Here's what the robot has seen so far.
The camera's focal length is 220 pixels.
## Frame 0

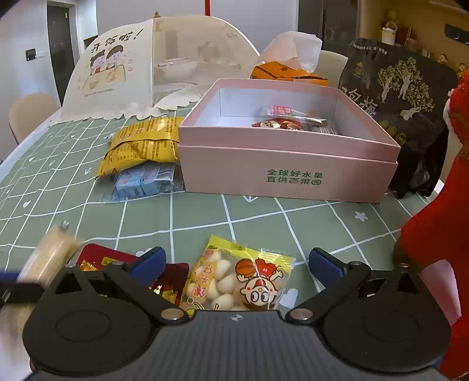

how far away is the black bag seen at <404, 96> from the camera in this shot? 0.18 metres.
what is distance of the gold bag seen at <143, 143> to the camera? 0.20 metres.
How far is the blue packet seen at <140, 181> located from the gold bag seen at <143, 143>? 0.04 metres.
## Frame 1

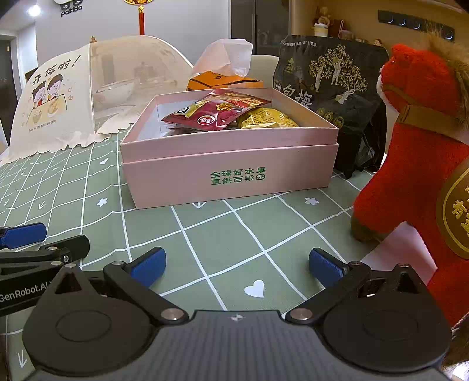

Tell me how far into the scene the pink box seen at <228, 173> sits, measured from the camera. 0.19 metres.
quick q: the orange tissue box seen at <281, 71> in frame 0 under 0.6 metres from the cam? Yes.
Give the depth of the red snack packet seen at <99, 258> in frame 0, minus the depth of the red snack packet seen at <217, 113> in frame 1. -0.09 metres.
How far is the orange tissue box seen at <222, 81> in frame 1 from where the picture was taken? 0.37 metres.
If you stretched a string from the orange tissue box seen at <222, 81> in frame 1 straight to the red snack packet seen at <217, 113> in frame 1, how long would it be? 0.18 metres.
